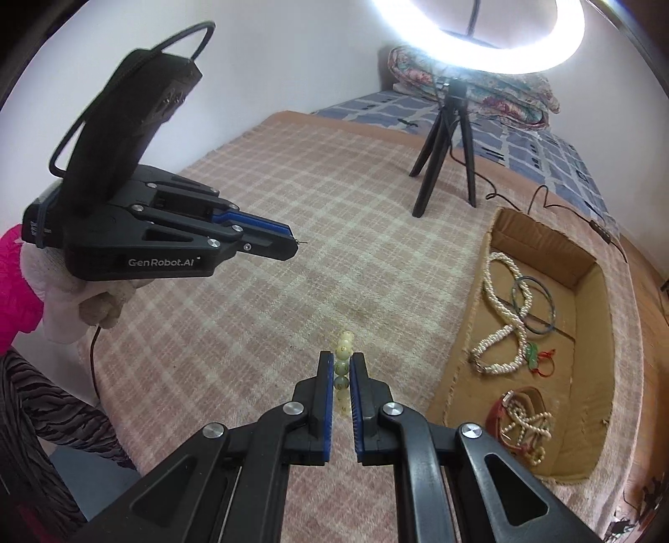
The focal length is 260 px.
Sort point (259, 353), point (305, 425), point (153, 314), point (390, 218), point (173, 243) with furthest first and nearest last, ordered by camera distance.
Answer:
point (390, 218) → point (153, 314) → point (259, 353) → point (173, 243) → point (305, 425)

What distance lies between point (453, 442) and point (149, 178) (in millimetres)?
209

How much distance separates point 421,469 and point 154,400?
0.861 feet

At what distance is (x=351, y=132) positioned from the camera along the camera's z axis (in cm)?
50.5

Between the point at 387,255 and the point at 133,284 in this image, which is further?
the point at 387,255

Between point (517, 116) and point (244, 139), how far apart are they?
1033 mm

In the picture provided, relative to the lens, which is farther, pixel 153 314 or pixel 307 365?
pixel 153 314

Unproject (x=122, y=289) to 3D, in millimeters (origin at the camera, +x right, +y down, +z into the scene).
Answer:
(-117, -1, 105)

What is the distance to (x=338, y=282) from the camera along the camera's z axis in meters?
0.266

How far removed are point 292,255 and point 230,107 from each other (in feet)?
1.864

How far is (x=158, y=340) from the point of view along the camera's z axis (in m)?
0.237

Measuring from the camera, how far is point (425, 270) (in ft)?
0.893

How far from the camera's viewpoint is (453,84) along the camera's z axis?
0.216m

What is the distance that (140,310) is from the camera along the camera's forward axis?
0.259 m

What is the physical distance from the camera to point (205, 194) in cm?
15.8

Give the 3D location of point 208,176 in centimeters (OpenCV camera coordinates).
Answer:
(-25.1, -22.5, 42.4)

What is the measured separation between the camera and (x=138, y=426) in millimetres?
178

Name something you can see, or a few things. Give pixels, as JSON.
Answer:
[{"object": "cardboard box", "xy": [586, 288]}]
